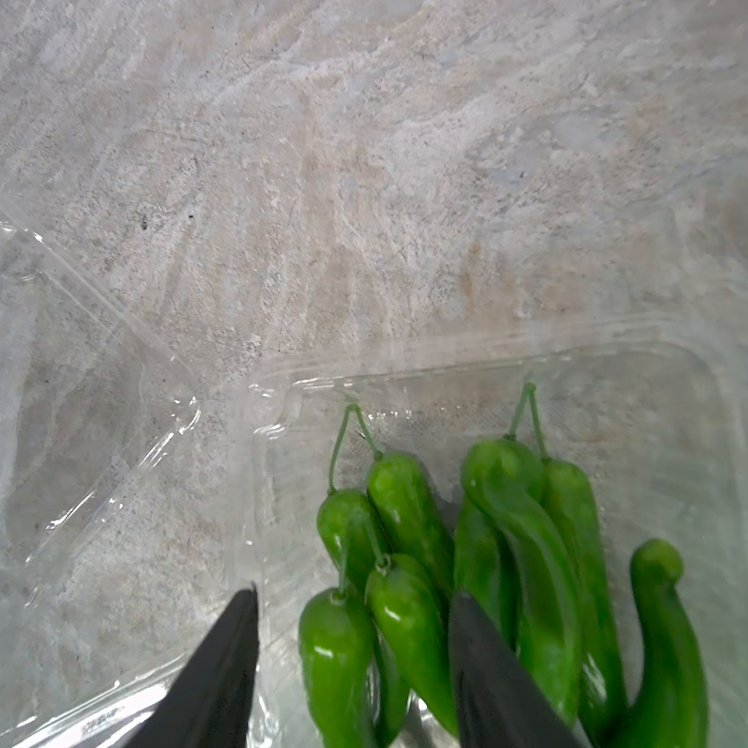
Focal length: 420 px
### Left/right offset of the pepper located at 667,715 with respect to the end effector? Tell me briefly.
3.1 in right, approximately.

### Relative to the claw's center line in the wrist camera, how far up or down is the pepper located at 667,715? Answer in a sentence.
Moving 1.4 in down aligns it.

